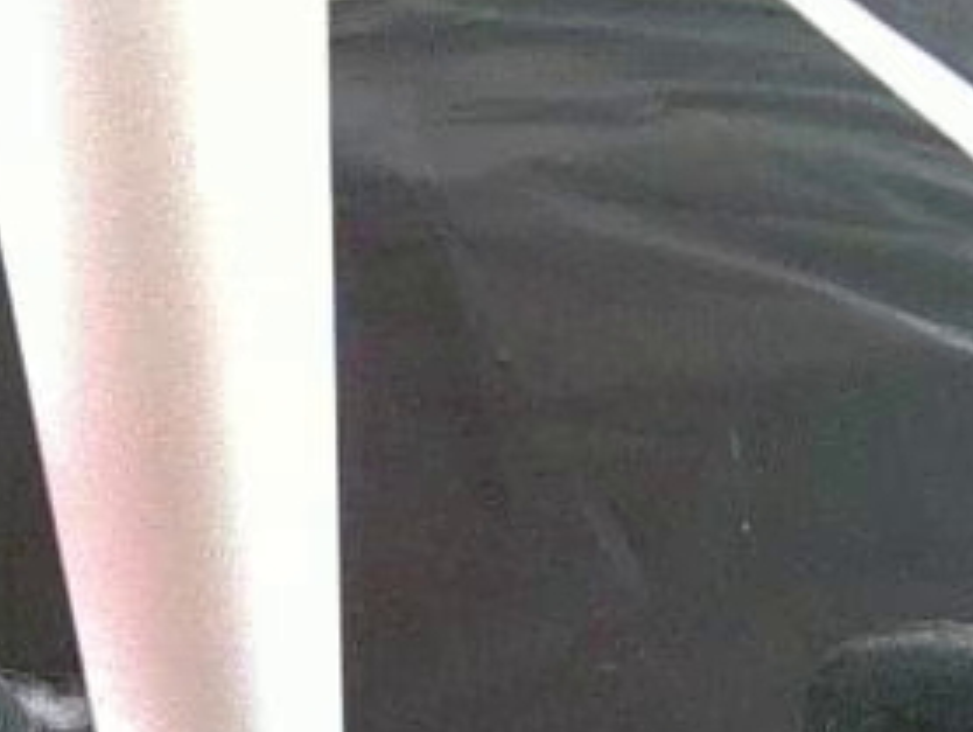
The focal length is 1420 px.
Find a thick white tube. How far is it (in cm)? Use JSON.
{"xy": [148, 50], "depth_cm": 12.0}
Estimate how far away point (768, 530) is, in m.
0.259
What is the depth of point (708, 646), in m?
0.226
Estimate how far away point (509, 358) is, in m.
0.332
